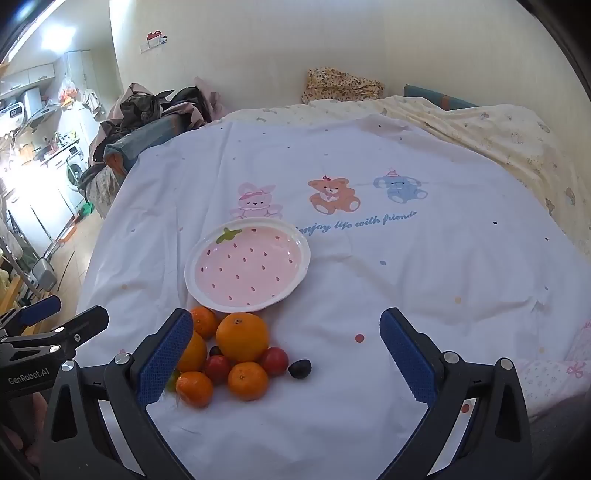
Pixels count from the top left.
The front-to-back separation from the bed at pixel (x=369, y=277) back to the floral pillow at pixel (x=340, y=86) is 39.4 inches.
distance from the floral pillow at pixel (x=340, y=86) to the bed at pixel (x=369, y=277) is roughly 61.8 inches
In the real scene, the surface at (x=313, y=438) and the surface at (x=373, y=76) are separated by 78.2 inches, point to point.
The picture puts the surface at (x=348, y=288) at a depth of 11.7 inches.
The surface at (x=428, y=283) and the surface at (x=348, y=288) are 4.7 inches apart.
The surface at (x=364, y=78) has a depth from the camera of 51.3 inches.
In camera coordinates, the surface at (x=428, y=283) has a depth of 10.9 inches.
